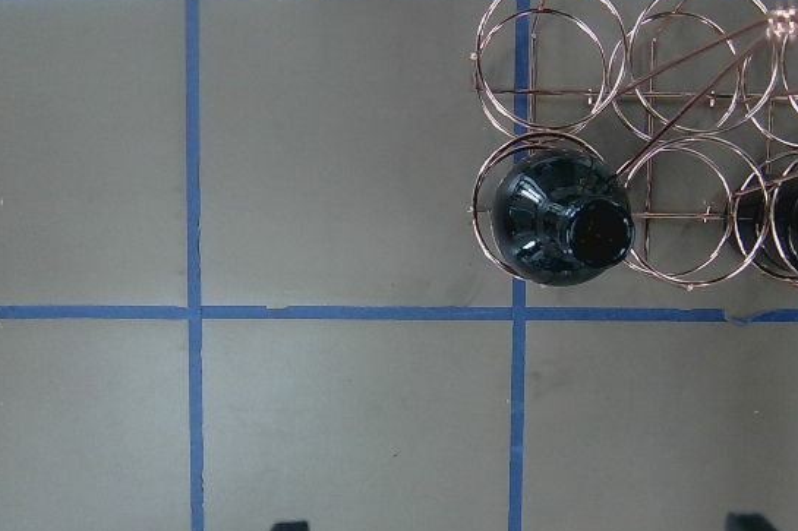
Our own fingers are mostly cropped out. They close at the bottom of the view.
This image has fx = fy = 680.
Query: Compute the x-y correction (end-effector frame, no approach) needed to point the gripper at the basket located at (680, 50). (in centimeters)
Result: 14.5 to the right; 18.8 up
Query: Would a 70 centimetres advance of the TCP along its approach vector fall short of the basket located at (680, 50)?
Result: no
